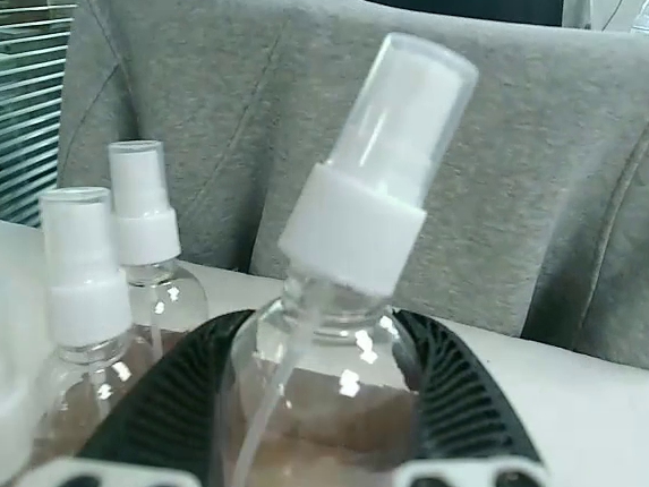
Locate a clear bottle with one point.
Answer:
[325, 362]

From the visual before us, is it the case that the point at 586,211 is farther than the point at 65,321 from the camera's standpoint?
Yes

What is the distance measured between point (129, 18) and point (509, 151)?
254 mm

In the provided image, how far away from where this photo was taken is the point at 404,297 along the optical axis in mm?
337

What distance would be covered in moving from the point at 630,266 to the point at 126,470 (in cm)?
30.1

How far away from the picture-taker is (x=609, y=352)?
31.5 cm

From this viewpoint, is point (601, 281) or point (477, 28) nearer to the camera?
point (477, 28)

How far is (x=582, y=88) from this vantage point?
0.243 m

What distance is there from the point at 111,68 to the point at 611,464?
0.395 metres

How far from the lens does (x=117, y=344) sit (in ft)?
0.512

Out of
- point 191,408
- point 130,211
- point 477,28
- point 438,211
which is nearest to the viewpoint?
point 191,408

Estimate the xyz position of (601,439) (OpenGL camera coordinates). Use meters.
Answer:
(0.144, -0.102, -0.262)

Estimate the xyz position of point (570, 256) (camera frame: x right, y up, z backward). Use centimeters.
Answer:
(15.0, -0.8, -31.1)

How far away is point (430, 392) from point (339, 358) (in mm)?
19

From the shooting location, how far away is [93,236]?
14.1 centimetres

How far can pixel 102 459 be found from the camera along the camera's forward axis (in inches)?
3.11

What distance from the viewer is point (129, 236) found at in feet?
0.586

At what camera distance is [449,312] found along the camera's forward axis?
1.093 ft
